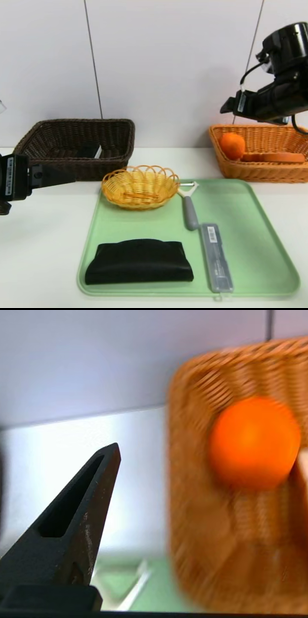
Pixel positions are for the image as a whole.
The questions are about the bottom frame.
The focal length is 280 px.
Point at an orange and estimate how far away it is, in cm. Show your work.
Position in the image: (255, 442)
Opposite edges: (212, 429), (297, 455)
Size in the image = sqrt((297 - 212)^2 + (455 - 429)^2) = 89 px
Physical size ≈ 7.1 cm
Distance from the camera = focal length * physical size / size in the image = 280 * 7.1 / 89 = 22.3 cm
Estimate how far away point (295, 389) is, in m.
0.254
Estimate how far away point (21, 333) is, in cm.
20.9
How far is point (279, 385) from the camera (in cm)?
25.1
